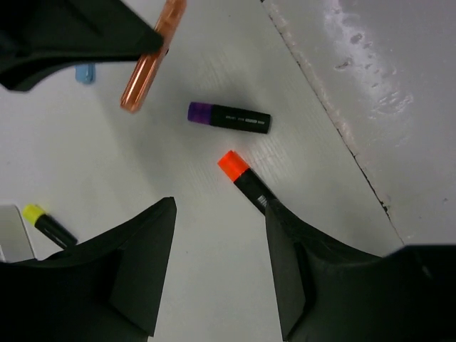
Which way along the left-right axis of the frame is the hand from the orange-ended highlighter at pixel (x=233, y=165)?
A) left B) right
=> A) left
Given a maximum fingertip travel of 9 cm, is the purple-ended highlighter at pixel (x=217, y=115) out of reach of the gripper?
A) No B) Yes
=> B) Yes
